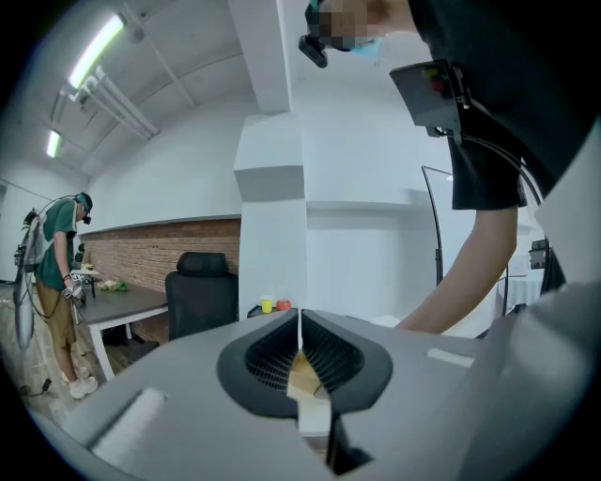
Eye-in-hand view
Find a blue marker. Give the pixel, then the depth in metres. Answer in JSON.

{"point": null, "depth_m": null}

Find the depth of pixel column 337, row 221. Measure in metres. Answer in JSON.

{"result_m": 1.012}

